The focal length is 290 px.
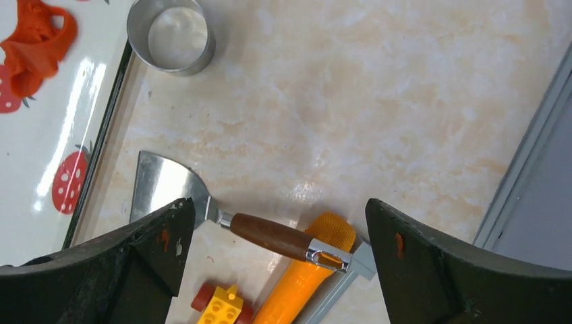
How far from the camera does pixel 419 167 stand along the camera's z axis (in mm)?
308

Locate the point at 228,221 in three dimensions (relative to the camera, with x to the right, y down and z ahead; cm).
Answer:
(-6.0, 5.9, 30.1)

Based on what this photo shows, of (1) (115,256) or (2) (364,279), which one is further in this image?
(2) (364,279)

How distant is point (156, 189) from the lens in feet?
0.986

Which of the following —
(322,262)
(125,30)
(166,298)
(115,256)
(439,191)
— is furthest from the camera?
(439,191)

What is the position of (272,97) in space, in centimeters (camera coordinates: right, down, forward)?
(-1.4, -6.7, 29.3)

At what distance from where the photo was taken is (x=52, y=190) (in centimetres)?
29.4

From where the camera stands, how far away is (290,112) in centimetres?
29.6

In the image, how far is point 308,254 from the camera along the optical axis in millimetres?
249

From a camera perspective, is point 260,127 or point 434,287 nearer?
point 434,287

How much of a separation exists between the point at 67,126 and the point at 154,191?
10.6 cm

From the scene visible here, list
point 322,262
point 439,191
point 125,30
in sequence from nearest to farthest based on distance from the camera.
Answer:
point 322,262, point 125,30, point 439,191

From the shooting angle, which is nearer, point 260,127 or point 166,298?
point 166,298

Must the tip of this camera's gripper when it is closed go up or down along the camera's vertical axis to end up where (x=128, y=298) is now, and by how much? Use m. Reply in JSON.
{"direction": "down", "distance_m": 0.020}

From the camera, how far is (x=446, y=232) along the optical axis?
319 millimetres

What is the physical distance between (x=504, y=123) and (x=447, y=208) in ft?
0.355

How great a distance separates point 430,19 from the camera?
0.290 metres

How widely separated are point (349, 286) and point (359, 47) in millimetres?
254

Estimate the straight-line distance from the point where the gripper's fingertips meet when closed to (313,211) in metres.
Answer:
0.167

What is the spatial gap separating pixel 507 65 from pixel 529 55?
0.024 meters

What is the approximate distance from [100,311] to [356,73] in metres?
0.281

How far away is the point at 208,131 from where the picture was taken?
29.5 cm

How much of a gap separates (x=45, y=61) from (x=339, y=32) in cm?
28.3

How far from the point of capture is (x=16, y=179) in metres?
0.291

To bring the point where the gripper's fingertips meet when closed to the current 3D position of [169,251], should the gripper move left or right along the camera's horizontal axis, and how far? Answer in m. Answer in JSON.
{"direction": "left", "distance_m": 0.043}

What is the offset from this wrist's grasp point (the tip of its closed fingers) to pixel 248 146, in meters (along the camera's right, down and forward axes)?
(-0.035, -0.039, 0.150)

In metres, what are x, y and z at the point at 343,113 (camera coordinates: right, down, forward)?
(0.059, -0.051, 0.298)
